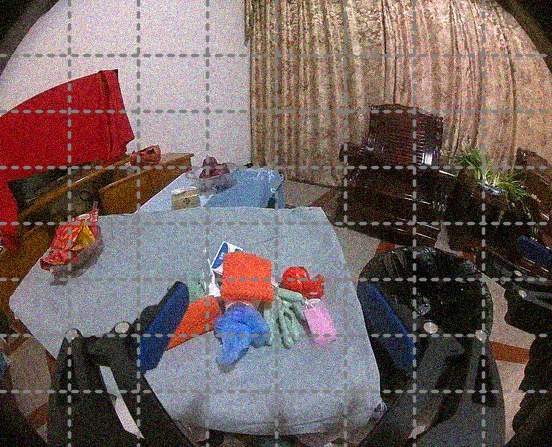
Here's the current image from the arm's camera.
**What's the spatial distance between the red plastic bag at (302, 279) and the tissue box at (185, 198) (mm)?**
approx 594 millimeters

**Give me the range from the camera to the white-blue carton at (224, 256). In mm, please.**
Approximately 446 millimeters.

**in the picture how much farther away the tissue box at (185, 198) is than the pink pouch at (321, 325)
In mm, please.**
The tissue box at (185, 198) is farther by 459 millimeters.

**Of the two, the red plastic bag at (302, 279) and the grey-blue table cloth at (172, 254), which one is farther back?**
The grey-blue table cloth sits farther back.

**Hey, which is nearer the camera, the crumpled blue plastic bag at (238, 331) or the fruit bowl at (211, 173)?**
It looks like the crumpled blue plastic bag is nearer.

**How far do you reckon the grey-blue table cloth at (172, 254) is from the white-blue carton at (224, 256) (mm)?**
About 207 millimeters apart.

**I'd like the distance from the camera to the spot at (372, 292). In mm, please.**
It's roughly 102 millimeters from the lens.

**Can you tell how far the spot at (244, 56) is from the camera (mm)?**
Roughly 2073 millimeters.

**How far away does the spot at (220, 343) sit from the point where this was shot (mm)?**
Maybe 318 millimeters.

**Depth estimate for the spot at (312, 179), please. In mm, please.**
2491 millimeters or so.

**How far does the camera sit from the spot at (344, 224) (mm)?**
Maybe 1582 millimeters.

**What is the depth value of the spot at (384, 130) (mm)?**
Around 1607 millimeters.

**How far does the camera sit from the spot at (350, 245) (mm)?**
About 1384 millimeters.

